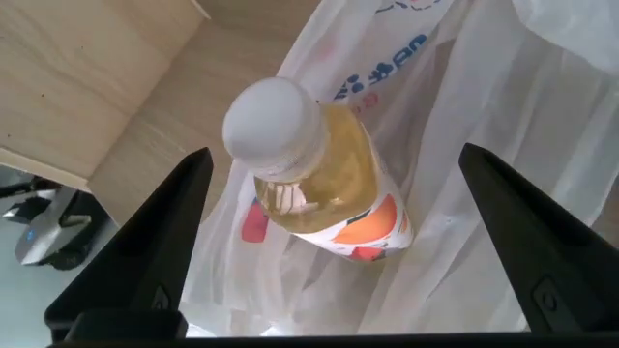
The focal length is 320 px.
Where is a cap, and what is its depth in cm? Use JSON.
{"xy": [276, 133], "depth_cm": 10.9}
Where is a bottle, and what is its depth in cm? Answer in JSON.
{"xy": [327, 194], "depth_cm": 13.5}
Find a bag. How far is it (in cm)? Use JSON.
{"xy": [448, 76], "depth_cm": 27.2}
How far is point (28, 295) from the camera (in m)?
1.55
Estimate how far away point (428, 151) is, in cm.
26.1
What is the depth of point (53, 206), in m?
1.48
